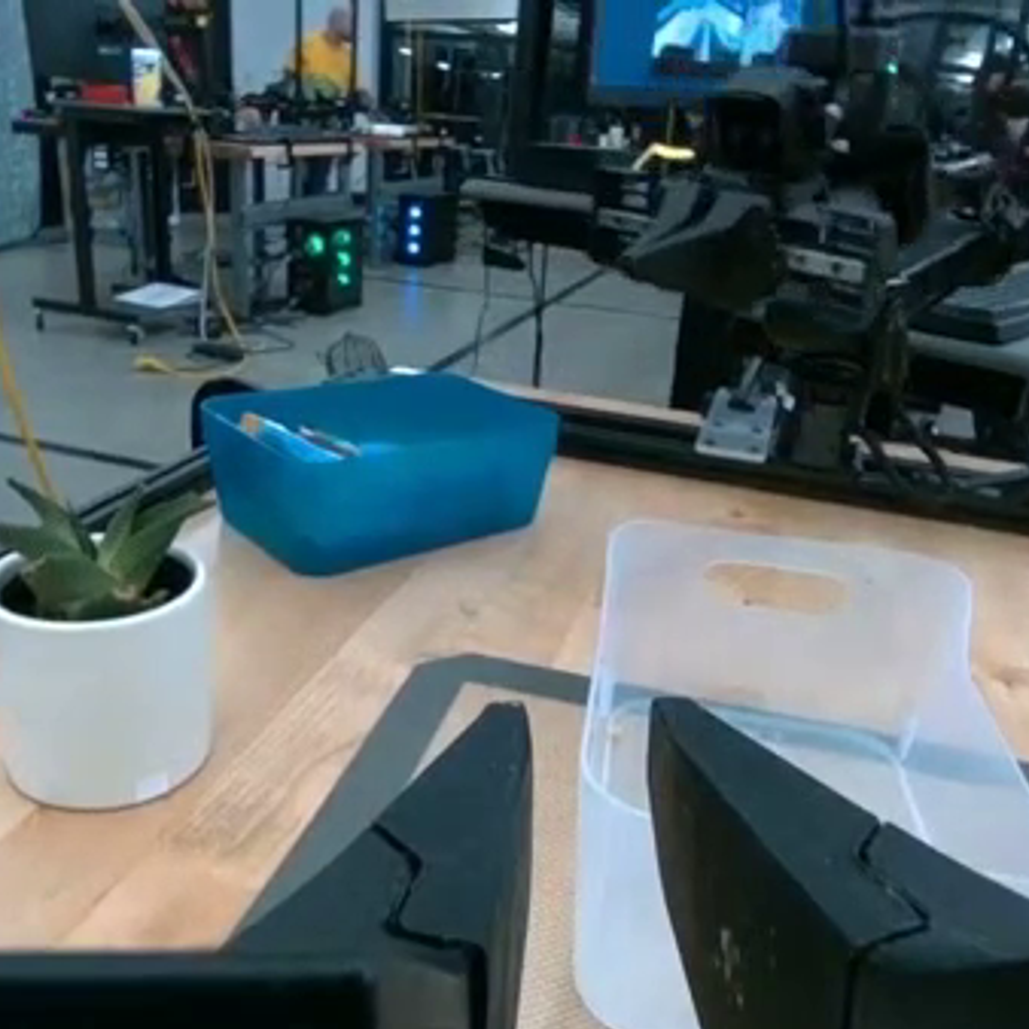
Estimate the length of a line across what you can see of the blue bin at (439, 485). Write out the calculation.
Actual size ≈ 19.4 cm
Opposite edges: (218, 491), (548, 455)
Size in the image = sqrt((548 - 218)^2 + (491 - 455)^2) = 332 px
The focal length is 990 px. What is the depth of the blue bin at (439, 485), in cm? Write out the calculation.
Distance = focal length * actual size / size in the image = 990 * 19.4 / 332 = 57.8 cm
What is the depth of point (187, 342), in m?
3.58
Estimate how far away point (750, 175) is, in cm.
52.4
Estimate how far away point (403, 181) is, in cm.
401.4
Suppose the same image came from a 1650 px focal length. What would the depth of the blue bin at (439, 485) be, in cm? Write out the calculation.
Distance = focal length * actual size / size in the image = 1650 * 19.4 / 332 = 96.4 cm
